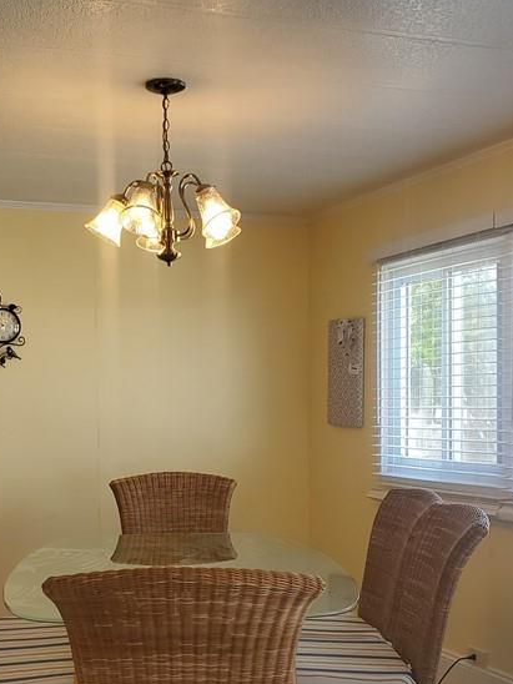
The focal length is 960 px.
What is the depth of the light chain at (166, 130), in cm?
286.6
